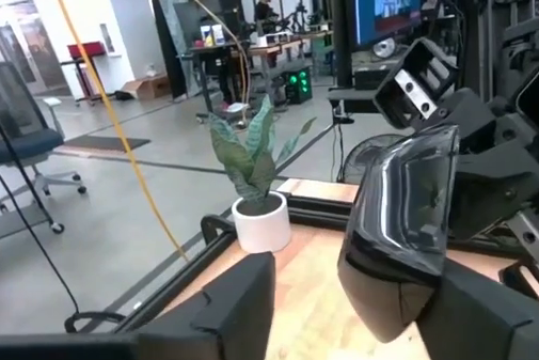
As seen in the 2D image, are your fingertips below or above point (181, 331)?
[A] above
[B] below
A
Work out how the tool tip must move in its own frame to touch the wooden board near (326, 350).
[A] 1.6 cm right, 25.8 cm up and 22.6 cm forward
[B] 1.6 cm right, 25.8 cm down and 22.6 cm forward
B
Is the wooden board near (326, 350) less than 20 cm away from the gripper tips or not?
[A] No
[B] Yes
A
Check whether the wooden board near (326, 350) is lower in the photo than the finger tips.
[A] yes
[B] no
A
